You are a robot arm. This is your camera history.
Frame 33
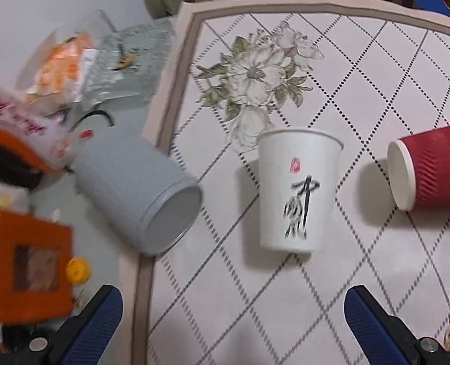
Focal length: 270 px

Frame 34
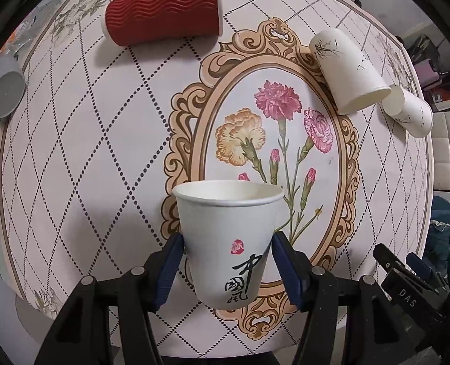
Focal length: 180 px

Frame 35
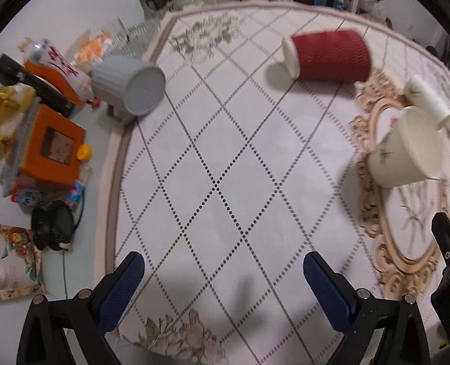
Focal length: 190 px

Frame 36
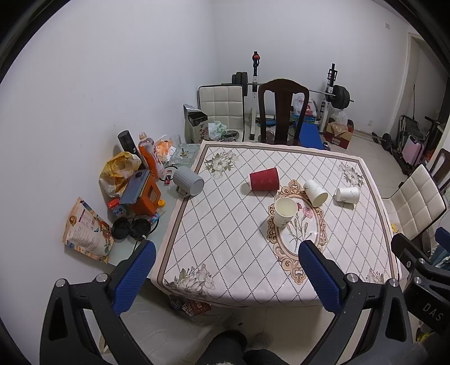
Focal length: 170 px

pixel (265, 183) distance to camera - 599 mm
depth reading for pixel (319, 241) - 491 mm
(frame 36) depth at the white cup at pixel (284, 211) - 500 mm
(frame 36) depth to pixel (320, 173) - 683 mm
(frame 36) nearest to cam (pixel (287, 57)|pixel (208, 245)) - Pixel (208, 245)
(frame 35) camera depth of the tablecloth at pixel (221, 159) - 216 mm
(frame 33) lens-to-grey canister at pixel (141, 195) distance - 195 mm
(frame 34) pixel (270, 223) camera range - 101 mm
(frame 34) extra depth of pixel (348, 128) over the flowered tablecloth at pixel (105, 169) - 31 mm
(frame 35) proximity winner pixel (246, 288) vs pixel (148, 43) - Pixel (246, 288)
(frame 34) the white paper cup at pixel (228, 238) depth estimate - 92 mm
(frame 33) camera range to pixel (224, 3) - 352 mm
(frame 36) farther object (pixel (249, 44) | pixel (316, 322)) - Pixel (249, 44)
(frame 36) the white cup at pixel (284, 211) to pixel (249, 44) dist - 2170 mm
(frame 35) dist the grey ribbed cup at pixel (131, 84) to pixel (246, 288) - 268 mm
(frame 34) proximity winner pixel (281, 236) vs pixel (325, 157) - Pixel (281, 236)
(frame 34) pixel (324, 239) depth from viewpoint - 172 mm
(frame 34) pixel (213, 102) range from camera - 153 mm
